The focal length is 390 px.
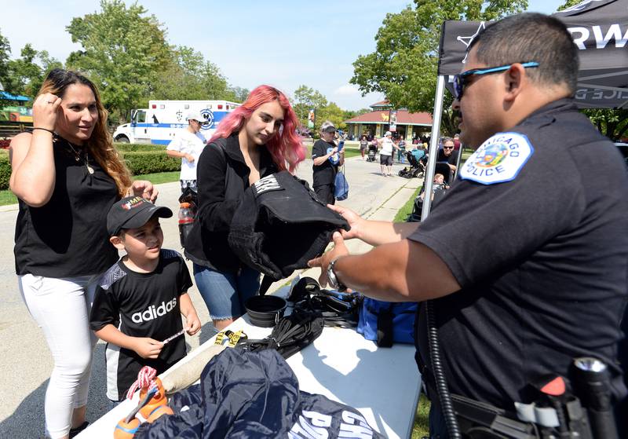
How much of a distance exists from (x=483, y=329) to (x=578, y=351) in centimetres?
24

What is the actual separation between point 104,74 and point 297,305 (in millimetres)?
31159

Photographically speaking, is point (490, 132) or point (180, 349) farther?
point (180, 349)

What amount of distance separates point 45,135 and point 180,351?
1.41 m

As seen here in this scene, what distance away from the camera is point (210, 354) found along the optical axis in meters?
2.16

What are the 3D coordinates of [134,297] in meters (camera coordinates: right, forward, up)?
(-0.99, 2.16, -0.43)

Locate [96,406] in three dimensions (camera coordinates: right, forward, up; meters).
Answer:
(-1.61, 2.92, -1.39)

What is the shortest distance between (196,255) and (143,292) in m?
0.39

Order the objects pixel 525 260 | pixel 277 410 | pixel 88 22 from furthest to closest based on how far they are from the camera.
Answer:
pixel 88 22 > pixel 277 410 > pixel 525 260

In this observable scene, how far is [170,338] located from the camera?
2.31 metres

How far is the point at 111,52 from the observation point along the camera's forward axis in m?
28.5

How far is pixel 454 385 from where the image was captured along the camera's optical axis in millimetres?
1252

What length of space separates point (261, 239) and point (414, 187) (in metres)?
14.3

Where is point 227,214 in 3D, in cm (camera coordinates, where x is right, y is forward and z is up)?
(-49, 222, 3)

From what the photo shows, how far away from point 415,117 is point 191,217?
6713 cm

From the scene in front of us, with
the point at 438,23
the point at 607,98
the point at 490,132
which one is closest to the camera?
the point at 490,132

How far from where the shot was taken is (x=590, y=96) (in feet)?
17.8

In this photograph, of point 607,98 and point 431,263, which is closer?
point 431,263

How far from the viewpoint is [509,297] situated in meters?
1.08

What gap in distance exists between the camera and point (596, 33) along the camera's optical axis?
398 centimetres

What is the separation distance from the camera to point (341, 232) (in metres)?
2.11

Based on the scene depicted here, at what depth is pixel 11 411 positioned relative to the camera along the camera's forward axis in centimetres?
281

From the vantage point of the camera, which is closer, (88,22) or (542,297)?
(542,297)
